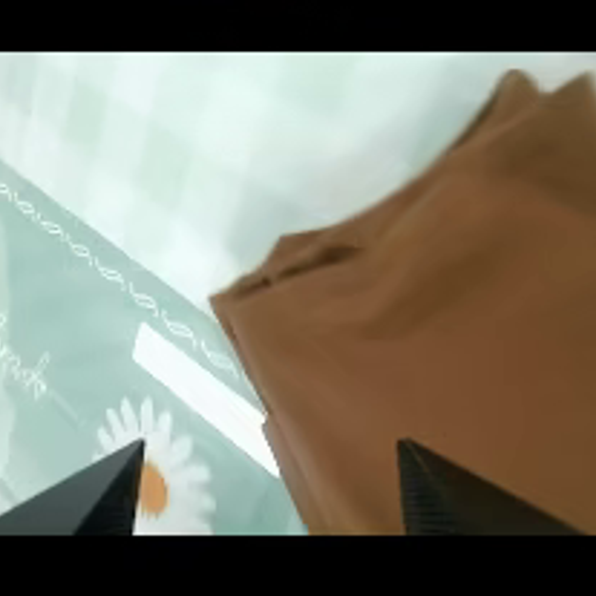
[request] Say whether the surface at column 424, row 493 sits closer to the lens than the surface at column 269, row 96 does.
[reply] yep
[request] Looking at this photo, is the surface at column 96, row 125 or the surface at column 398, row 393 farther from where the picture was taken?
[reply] The surface at column 96, row 125 lies farther out.
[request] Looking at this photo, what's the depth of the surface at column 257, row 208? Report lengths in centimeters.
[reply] Depth: 34.8 centimetres.
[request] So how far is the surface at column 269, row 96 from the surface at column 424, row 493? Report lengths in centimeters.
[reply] My estimate is 22.7 centimetres.
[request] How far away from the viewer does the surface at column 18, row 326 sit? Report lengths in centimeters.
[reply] 51.6 centimetres.
